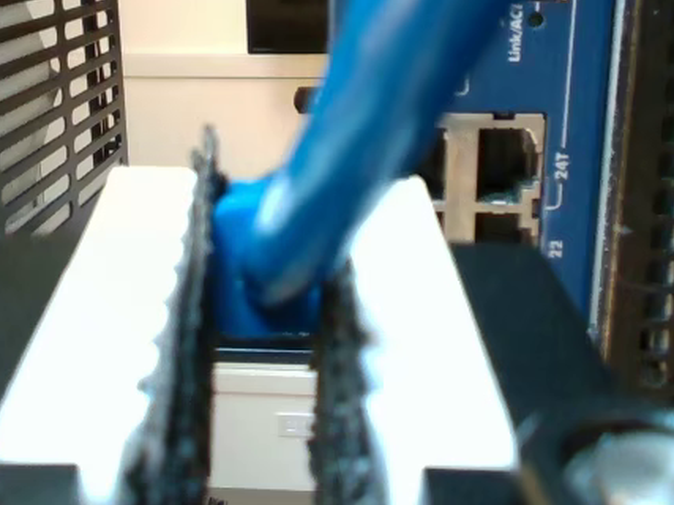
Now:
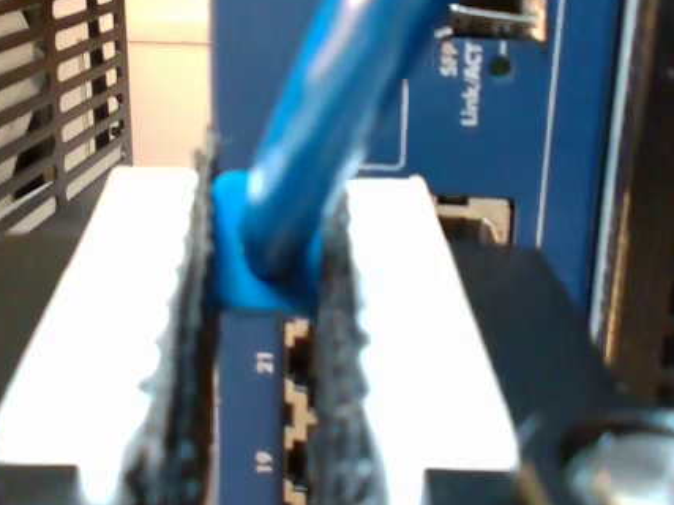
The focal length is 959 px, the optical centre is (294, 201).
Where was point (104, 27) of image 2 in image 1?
[103, 49]
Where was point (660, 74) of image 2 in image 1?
[647, 13]
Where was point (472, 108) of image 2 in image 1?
[516, 49]
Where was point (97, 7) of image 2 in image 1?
[97, 30]
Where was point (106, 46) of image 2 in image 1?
[105, 66]
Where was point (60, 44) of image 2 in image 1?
[69, 63]
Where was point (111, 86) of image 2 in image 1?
[109, 103]
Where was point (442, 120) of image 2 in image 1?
[496, 58]
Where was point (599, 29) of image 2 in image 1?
out of view
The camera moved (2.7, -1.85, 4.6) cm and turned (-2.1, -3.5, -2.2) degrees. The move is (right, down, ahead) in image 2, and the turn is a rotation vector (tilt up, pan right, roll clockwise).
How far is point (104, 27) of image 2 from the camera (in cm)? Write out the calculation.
Match in image 1: (103, 49)
Lens distortion: small
With the camera's turn undone = (103, 49) rotated by (2.1, 3.5, 2.2) degrees = (169, 8)
Shift in x = 169 − 104 = 65 px
Pixels from centre = 169 − 294 = -125 px
Depth = (focal length × move right − pixels from centre × move ahead) / shift = (959 × 2.7 − (-125) × 4.6) / 65 = (2589.3 − (-575)) / 65 = 3164.3 / 65 = 48.7 cm
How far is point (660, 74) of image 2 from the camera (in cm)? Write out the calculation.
Match in image 1: (647, 13)
Lens distortion: small
With the camera's turn undone = (647, 13) rotated by (2.1, 3.5, 2.2) degrees = (726, -14)
Shift in y = -14 − 74 = -88 px
Pixels from centre = -14 − 201 = -215 px
Depth = (focal length × move down − pixels from centre × move ahead) / shift = (959 × (-1.85) − (-215) × 4.6) / (-88) = (-1774.15 − (-989)) / (-88) = -785.15 / (-88) = 8.9 cm
